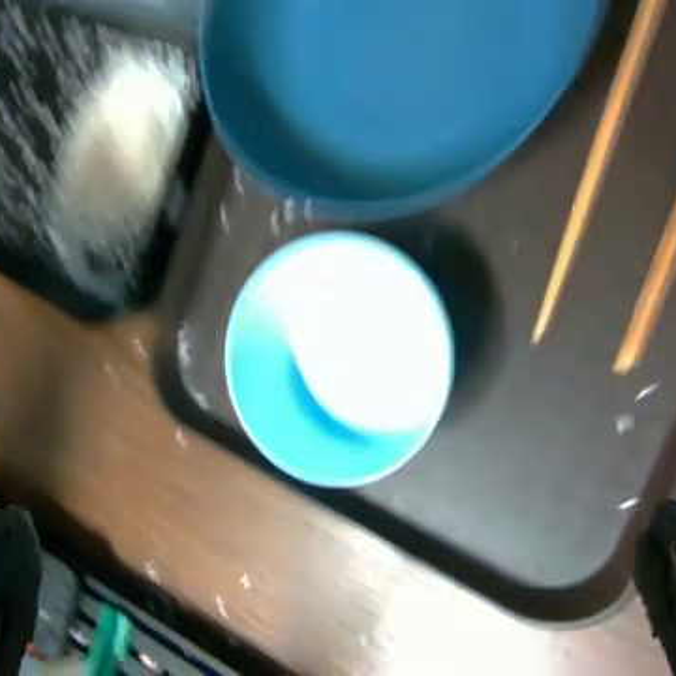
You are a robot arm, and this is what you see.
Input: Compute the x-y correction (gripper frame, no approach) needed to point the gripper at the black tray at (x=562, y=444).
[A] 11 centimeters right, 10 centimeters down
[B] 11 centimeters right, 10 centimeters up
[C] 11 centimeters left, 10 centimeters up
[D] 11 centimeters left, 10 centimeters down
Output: [A] 11 centimeters right, 10 centimeters down
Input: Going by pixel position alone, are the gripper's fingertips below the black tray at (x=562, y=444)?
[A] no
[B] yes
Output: [B] yes
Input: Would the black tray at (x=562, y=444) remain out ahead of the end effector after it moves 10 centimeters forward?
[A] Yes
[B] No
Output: [A] Yes
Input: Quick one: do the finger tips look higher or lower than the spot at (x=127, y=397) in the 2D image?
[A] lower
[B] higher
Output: [A] lower
